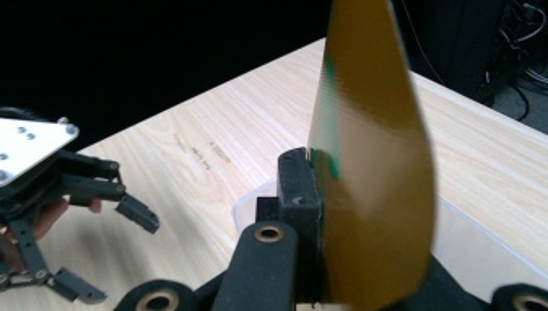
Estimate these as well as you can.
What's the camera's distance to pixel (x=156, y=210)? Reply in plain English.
It's roughly 40.2 centimeters from the lens.

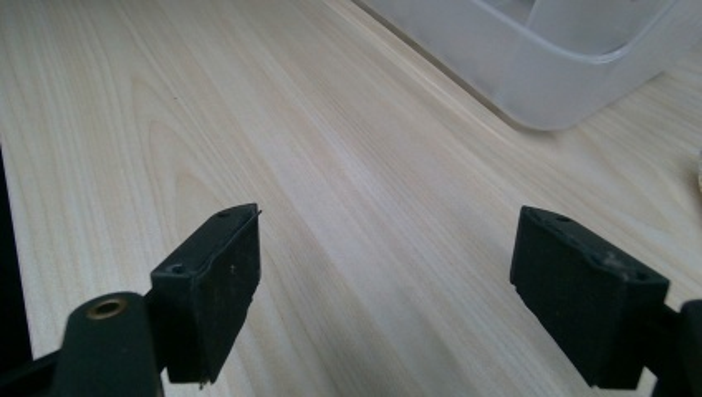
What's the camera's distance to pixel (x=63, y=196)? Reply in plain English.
It's roughly 16.4 centimeters from the lens.

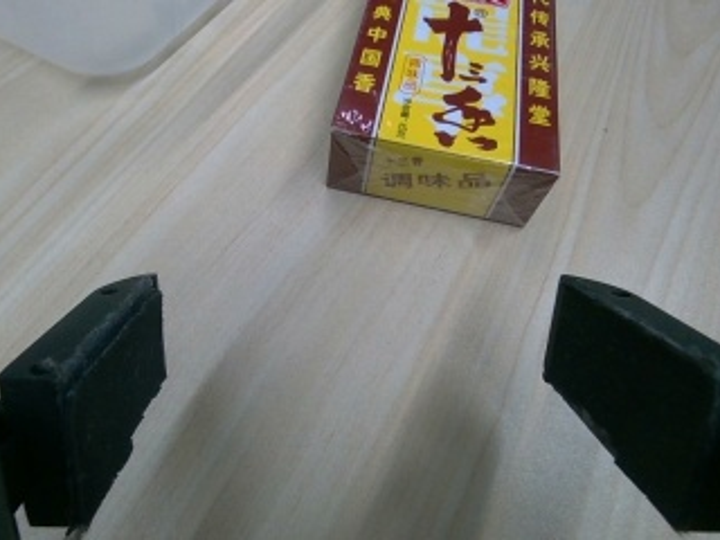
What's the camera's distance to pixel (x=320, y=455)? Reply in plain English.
It's roughly 11.0 centimeters from the lens.

